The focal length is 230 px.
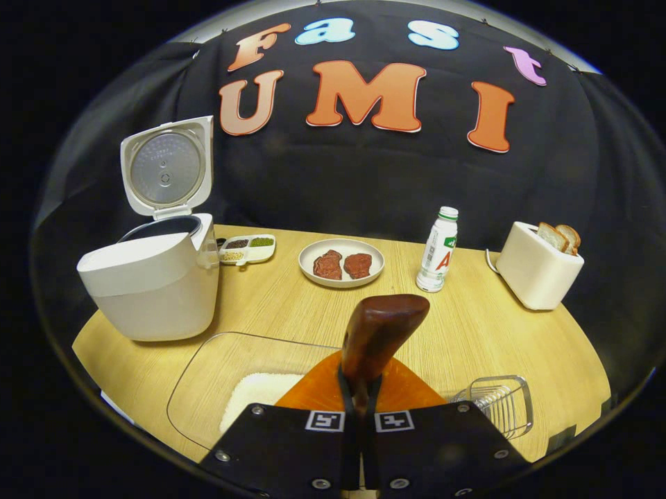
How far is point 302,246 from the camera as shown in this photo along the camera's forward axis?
64.0 centimetres

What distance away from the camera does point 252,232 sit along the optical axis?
74.5 cm

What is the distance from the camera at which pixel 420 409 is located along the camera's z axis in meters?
0.059

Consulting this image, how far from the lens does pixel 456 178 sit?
595 mm

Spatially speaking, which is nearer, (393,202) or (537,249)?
(537,249)

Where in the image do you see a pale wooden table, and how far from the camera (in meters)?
(273, 305), 0.398 meters

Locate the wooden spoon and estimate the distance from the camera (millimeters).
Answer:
(377, 333), 76 millimeters

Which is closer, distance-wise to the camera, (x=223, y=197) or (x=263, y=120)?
(x=263, y=120)

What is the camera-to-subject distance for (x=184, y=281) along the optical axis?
26.7cm

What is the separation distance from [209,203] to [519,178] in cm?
124.5

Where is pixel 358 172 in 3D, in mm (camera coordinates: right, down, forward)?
(76, -280, 667)

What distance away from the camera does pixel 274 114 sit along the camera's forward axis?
0.615 m

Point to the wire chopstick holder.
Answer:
[501,405]

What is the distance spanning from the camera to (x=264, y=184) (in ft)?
2.509

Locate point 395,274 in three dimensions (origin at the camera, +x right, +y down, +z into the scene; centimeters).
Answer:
(14.4, 6.6, 49.3)

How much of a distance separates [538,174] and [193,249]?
3.240ft

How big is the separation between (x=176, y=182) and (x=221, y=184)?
47.0 cm

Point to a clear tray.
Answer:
(217, 387)

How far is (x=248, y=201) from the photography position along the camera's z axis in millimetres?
819

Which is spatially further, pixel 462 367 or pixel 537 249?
pixel 537 249

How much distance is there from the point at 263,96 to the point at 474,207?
864mm
